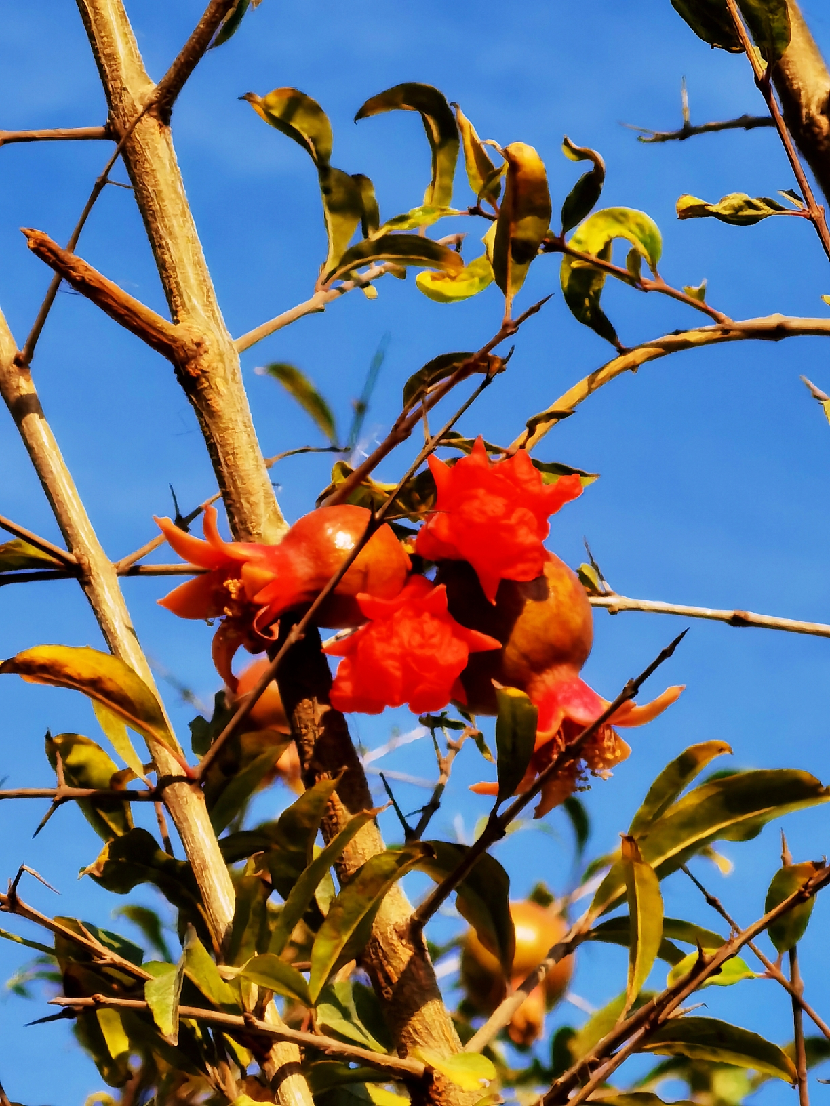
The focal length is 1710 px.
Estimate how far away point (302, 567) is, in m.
0.468
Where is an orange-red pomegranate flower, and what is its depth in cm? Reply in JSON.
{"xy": [568, 726], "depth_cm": 48.2}
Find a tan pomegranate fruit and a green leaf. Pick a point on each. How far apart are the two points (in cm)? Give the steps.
Tan pomegranate fruit: at (525, 961), depth ≈ 61.7 cm
Green leaf: at (640, 918), depth ≈ 41.8 cm
Gap in the image plane ≈ 6.0 cm
Depth gap = 61.7 − 41.8 = 19.9 cm
Straight-line distance = √(gap in the image plane² + depth gap²) = √(6.0² + 19.9²) = 20.8 cm
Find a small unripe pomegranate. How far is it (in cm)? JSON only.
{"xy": [520, 628], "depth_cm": 48.0}
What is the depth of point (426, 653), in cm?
45.5
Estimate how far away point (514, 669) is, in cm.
48.0
